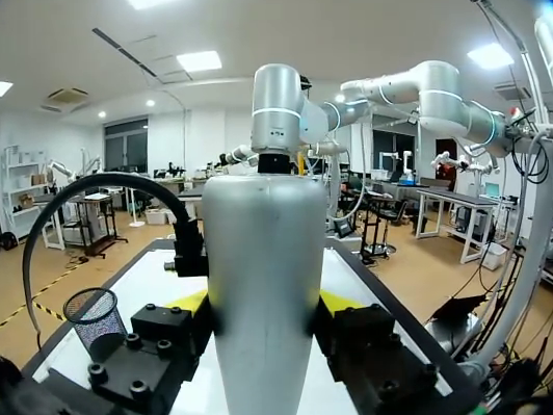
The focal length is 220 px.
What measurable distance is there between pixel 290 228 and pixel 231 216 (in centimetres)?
2.2

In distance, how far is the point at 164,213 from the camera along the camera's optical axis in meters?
3.550

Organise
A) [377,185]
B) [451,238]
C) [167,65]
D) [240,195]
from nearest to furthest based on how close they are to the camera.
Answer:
[240,195]
[167,65]
[451,238]
[377,185]

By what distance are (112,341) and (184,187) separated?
14.244 feet

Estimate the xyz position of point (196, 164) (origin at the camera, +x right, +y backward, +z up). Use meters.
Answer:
(-1.905, -4.990, 1.039)

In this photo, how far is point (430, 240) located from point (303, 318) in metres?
3.663

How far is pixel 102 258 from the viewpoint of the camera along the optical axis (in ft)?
6.609

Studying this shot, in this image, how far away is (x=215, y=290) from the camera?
0.089 meters

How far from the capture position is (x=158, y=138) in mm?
4834

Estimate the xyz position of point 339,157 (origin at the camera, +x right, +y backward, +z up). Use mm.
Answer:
(655, -2184, 520)

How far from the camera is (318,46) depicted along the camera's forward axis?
231.9 centimetres

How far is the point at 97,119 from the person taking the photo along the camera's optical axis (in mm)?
3984

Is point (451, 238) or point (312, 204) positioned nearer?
point (312, 204)

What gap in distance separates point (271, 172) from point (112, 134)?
6.612 m

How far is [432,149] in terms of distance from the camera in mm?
5025

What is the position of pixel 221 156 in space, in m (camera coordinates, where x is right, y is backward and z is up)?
(-0.498, -1.941, 0.471)

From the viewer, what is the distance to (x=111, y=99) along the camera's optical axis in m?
3.177

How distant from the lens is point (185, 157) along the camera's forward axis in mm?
4954

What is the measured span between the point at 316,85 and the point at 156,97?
3277mm

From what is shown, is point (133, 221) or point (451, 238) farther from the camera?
point (133, 221)

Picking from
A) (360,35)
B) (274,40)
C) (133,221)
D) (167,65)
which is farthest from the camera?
(133,221)

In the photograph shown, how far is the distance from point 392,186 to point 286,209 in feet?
14.605
